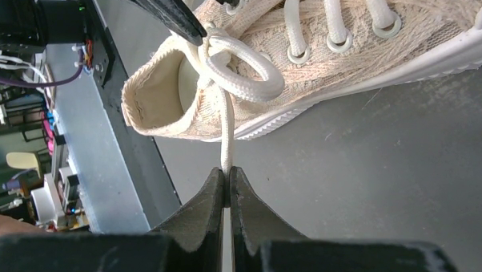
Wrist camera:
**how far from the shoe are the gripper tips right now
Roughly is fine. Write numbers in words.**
four inches

